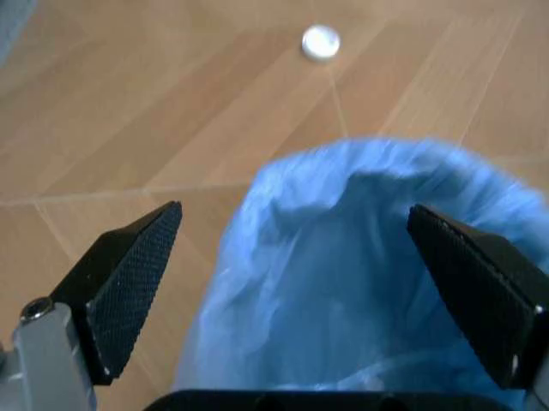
[INFO] the white disc near column 320, row 41 camera depth: 74 cm
[INFO] sensor-to-point at column 112, row 44 distance: 73 cm
[INFO] estimated depth of the point at column 403, row 69: 70 cm
